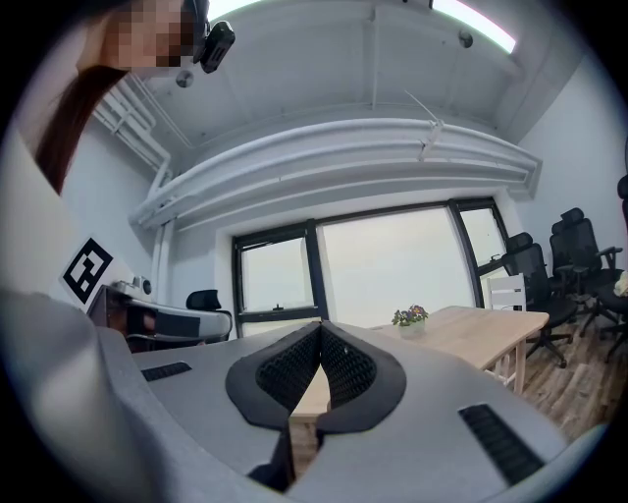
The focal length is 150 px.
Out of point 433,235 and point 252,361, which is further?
point 433,235

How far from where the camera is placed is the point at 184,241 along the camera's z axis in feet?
4.520

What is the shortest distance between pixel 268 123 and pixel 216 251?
1712 millimetres

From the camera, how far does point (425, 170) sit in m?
1.208

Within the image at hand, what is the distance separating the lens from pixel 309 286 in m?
1.412

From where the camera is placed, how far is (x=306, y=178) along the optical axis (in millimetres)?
1244

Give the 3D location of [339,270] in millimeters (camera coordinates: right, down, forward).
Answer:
(192, 200, 1445)

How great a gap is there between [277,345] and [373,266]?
1454 mm

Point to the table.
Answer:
(482, 330)

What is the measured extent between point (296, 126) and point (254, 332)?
2.349 meters

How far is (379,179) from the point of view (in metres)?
1.251

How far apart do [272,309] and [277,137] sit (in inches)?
57.63

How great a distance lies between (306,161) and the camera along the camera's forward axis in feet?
3.277

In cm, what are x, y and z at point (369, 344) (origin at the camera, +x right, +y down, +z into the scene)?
(2.7, 5.1, 7.0)

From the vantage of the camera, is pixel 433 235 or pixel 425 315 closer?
pixel 425 315

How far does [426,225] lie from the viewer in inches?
56.41

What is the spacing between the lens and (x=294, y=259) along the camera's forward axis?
1.489 metres

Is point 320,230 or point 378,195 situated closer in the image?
point 378,195
